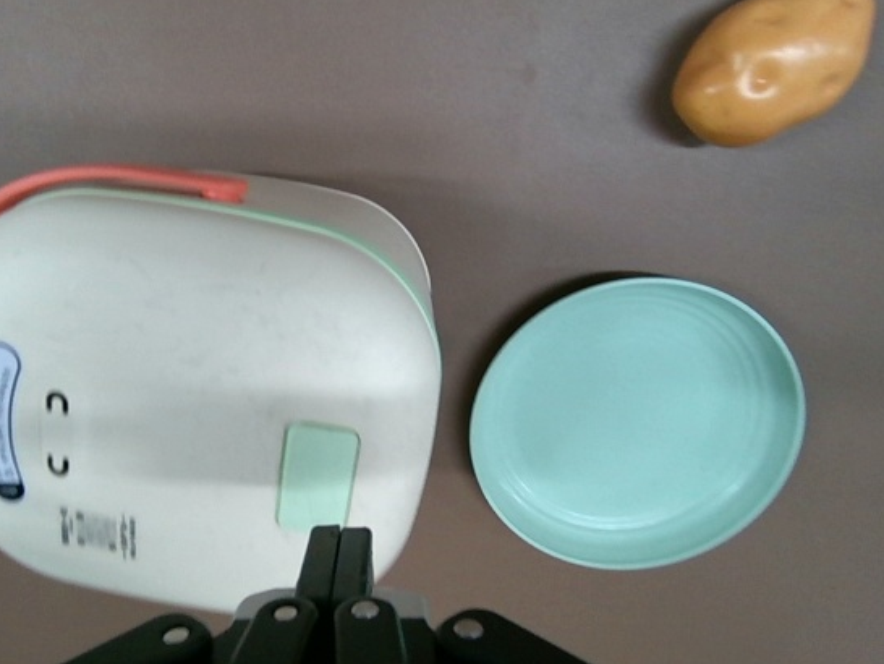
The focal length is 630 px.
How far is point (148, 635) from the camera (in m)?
0.10
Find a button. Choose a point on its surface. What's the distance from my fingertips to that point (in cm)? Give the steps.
Where the fingertips would meet: at (347, 546), depth: about 15.5 cm
Button: at (316, 478), depth: about 21.8 cm
Forward = object depth - fingertip depth = 21.8 - 15.5 = 6.3 cm
Right of the fingertips: about -1.5 cm
Down from the fingertips: about -0.2 cm
Straight-line distance = sqrt(forward^2 + right^2 + down^2) = sqrt(6.3^2 + (-1.5)^2 + (-0.2)^2) = 6.5 cm
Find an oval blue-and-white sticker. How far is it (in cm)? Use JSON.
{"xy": [0, 421], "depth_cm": 21.9}
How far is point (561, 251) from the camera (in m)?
0.37
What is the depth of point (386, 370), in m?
0.21
